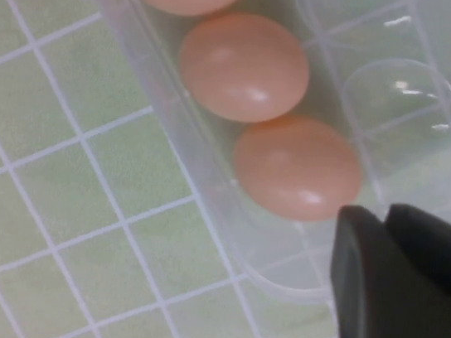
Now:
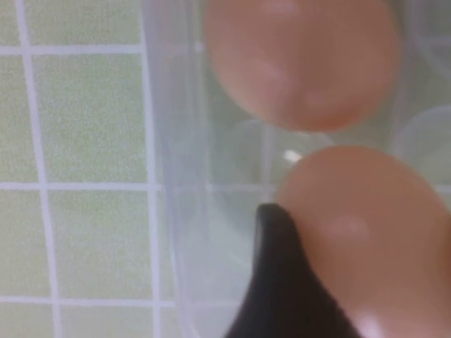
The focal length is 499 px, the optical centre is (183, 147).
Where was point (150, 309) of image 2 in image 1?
[231, 285]
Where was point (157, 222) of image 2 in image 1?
[209, 219]
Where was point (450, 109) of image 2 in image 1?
[371, 67]
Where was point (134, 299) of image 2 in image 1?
[215, 281]
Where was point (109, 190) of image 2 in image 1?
[168, 209]
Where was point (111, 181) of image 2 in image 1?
[167, 202]
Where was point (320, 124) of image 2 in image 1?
[279, 112]
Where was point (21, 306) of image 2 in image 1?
[139, 315]
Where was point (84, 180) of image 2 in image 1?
[149, 208]
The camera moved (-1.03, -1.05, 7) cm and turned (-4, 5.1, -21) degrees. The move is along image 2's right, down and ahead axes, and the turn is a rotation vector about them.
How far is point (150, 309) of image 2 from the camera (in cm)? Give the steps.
Match in image 1: (231, 285)
Lens distortion: small
Corrected for the turn = (231, 285) rotated by (4, -5.1, 21) degrees = (142, 249)
Parallax in y = 249 - 309 = -60 px
Pixels from centre = 249 - 147 = 102 px
Depth = (focal length × move down - pixels from centre × move ahead) / parallax = (499 × (-1.05) - 102 × 7) / (-60) = (-523.95 - 714) / (-60) = -1237.95 / (-60) = 20.6 cm
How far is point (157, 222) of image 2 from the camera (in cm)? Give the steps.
Match in image 1: (209, 219)
Lens distortion: small
Corrected for the turn = (209, 219) rotated by (4, -5.1, 21) degrees = (144, 181)
Parallax in y = 181 - 222 = -41 px
Pixels from centre = 181 - 147 = 34 px
Depth = (focal length × move down - pixels from centre × move ahead) / parallax = (499 × (-1.05) - 34 × 7) / (-41) = (-523.95 - 238) / (-41) = -761.95 / (-41) = 18.6 cm
